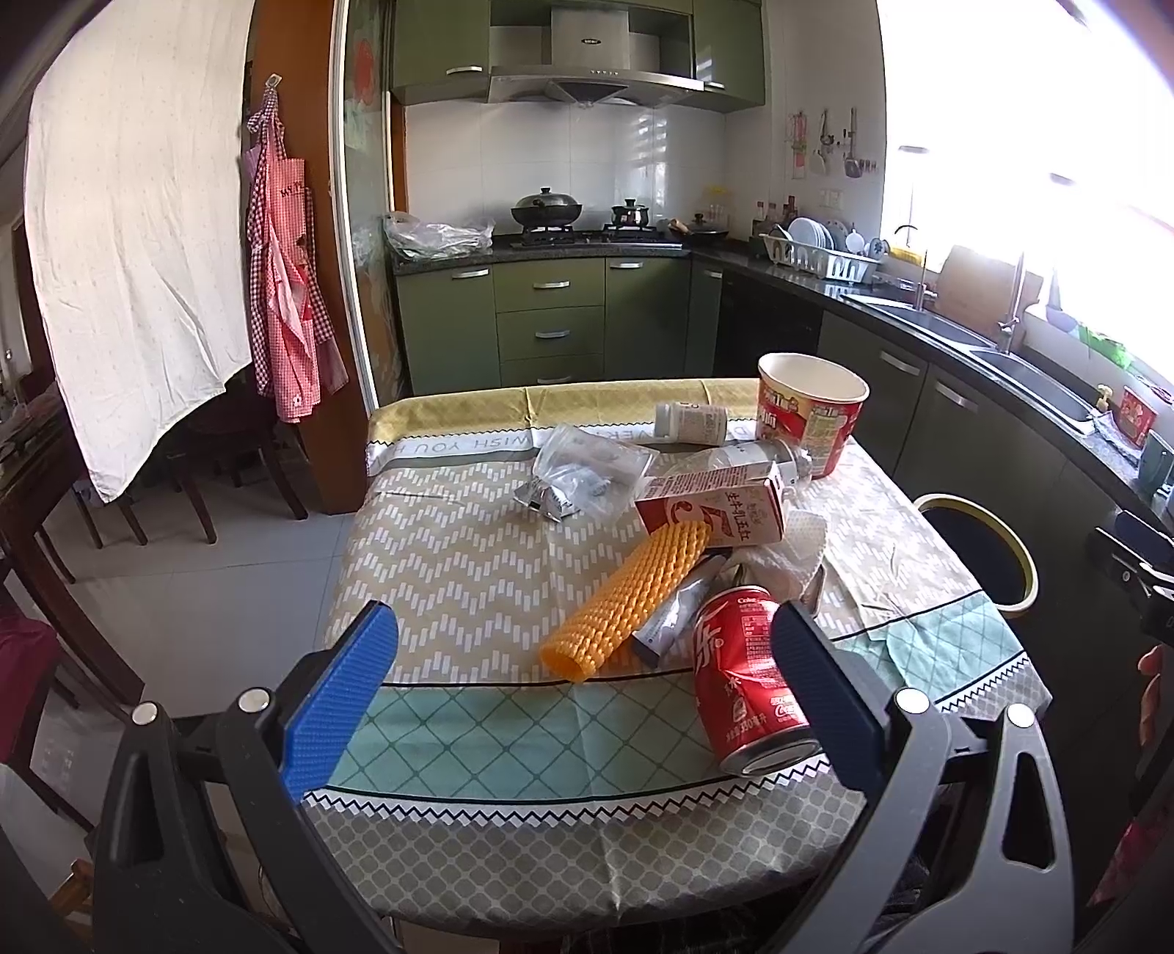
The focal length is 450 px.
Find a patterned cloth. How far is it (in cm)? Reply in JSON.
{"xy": [291, 332], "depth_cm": 102.7}
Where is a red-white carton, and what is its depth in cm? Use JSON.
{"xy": [739, 501], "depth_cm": 31.1}
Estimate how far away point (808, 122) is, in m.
1.360
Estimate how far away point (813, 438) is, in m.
0.427
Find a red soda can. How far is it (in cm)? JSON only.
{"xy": [752, 717], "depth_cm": 19.6}
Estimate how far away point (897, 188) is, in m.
1.151
